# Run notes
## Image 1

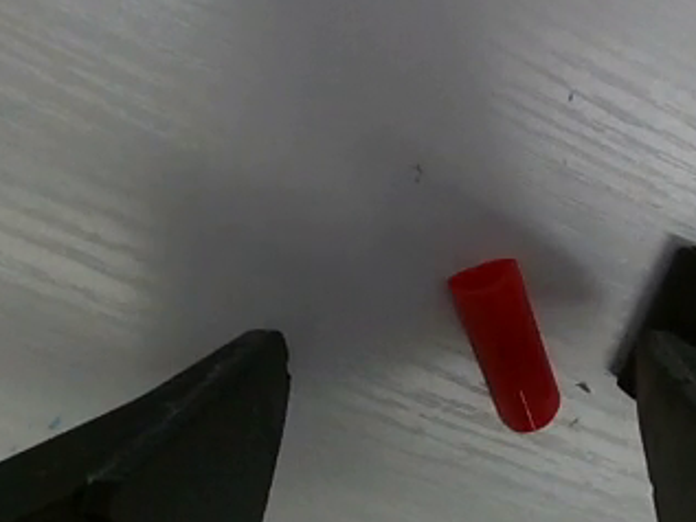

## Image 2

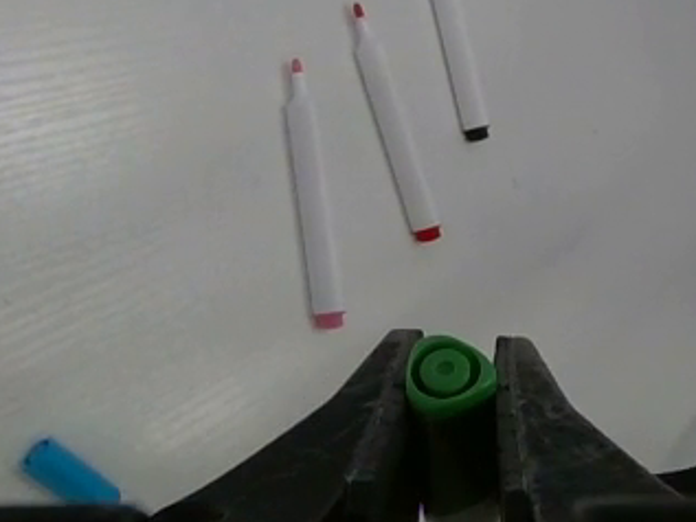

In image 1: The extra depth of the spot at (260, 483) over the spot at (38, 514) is 6cm.
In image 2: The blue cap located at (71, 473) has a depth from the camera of 29cm.
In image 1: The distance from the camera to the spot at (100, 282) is 15cm.
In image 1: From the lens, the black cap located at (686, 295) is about 15cm away.
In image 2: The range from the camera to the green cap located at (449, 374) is 12cm.
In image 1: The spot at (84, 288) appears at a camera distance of 15cm.
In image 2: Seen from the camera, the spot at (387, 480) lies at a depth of 10cm.
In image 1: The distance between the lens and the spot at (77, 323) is 15cm.
